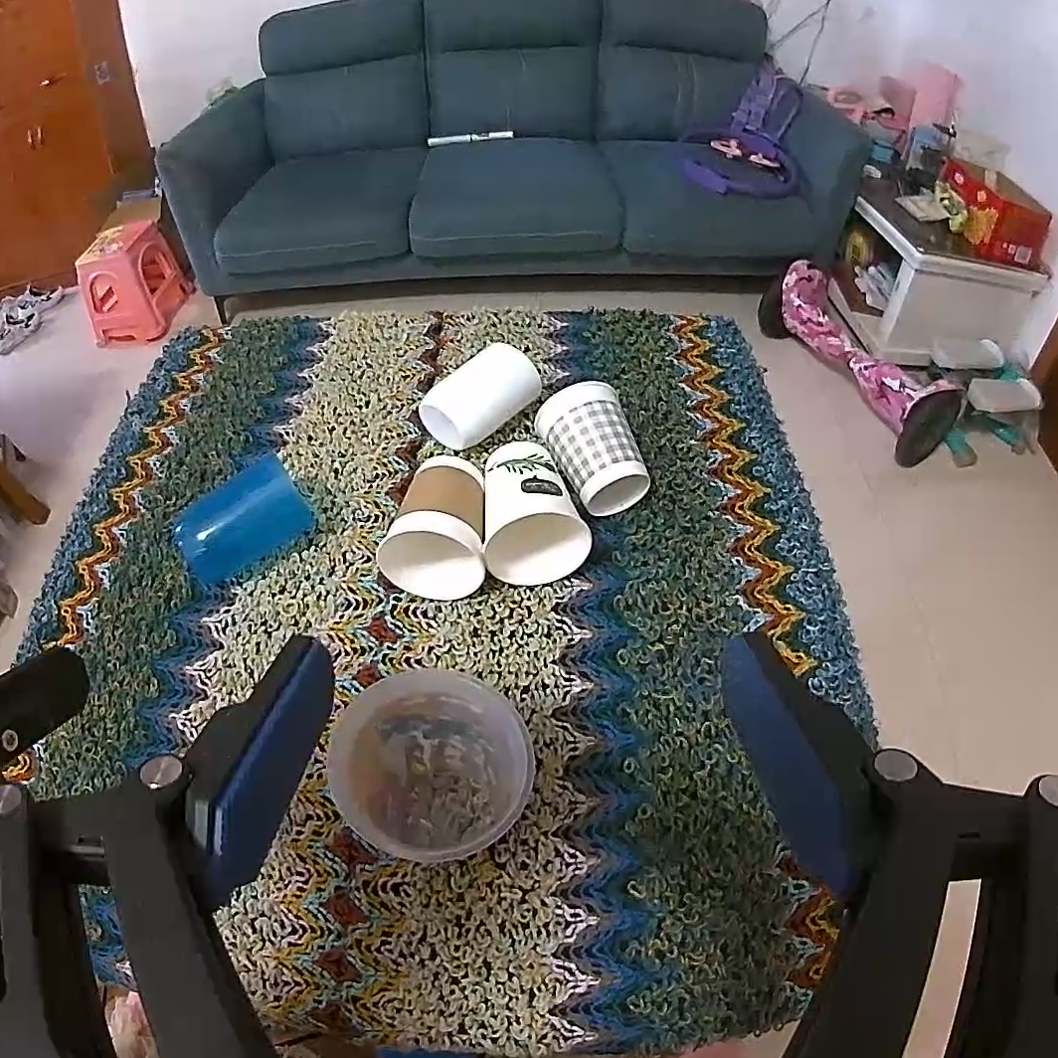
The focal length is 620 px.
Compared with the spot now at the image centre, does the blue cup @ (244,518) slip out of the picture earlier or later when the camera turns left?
later
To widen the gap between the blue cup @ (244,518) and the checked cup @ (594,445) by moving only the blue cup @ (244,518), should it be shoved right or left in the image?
left
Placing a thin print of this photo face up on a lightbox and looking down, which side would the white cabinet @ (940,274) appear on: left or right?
right
